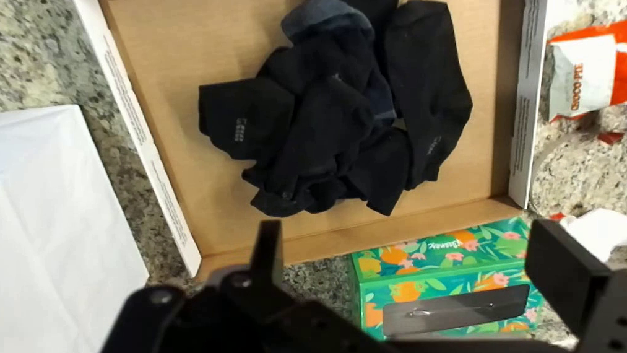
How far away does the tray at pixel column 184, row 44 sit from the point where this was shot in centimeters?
About 43.4 cm.

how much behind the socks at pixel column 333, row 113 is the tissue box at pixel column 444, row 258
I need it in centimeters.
About 8.0 cm.

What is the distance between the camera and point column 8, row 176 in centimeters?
About 33.8 cm.

